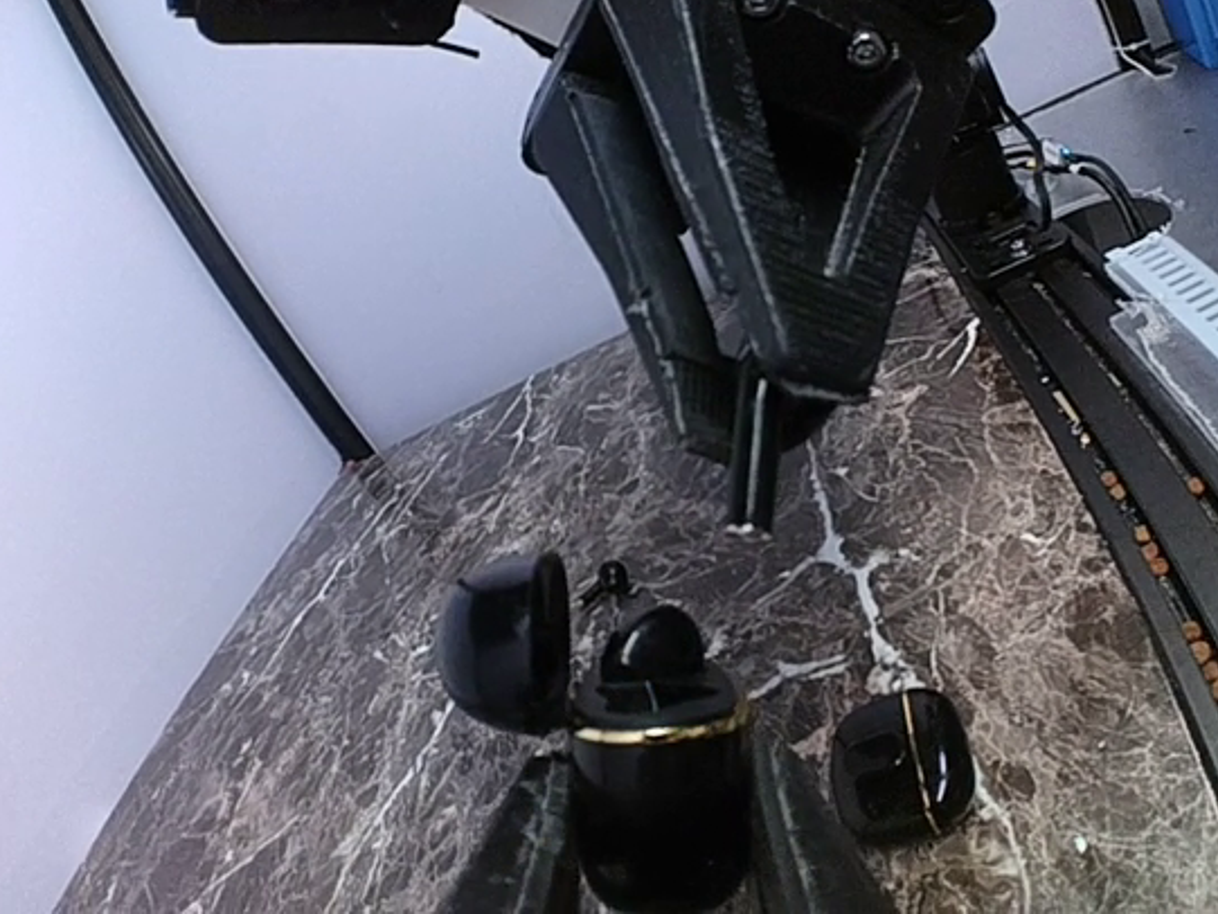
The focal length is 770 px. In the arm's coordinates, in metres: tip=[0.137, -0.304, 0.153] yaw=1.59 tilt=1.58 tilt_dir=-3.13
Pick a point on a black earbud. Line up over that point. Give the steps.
Black earbud: at (500, 649)
Where the gripper would land: (664, 786)
Error right in the image ≈ -0.002 m
Error up in the image ≈ -0.002 m
Image right, in the arm's axes = (cos(yaw), sin(yaw)) = (cos(1.59), sin(1.59)) = (-0.019, 1.000)
Image up, in the arm's axes = (-sin(yaw), cos(yaw)) = (-1.000, -0.019)
Move = error right × image right + error up × image up = -0.002 × (-0.019, 1.000) + (-0.002) × (-1.000, -0.019) = (0.002, -0.002) m
Goal = tip + move = (0.137, -0.304) + (0.002, -0.002) = (0.139, -0.306) m
Distance to move = √(0.002² + (-0.002)²) = 0.003 m
Lined up already (within 0.02 m)? 0.003 < 0.02, so yes
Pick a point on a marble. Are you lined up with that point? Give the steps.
Marble: at (316, 780)
Where the gripper would land: (664, 786)
Error right in the image ≈ -0.308 m
Error up in the image ≈ 0.193 m
Image right, in the arm's axes = (cos(yaw), sin(yaw)) = (cos(1.59), sin(1.59)) = (-0.019, 1.000)
Image up, in the arm's axes = (-sin(yaw), cos(yaw)) = (-1.000, -0.019)
Move = error right × image right + error up × image up = -0.308 × (-0.019, 1.000) + 0.193 × (-1.000, -0.019) = (-0.187, -0.312) m
Goal = tip + move = (0.137, -0.304) + (-0.187, -0.312) = (-0.050, -0.616) m
Distance to move = √((-0.187)² + (-0.312)²) = 0.364 m
Lined up (within 0.02 m)? 0.364 ≥ 0.02, so no
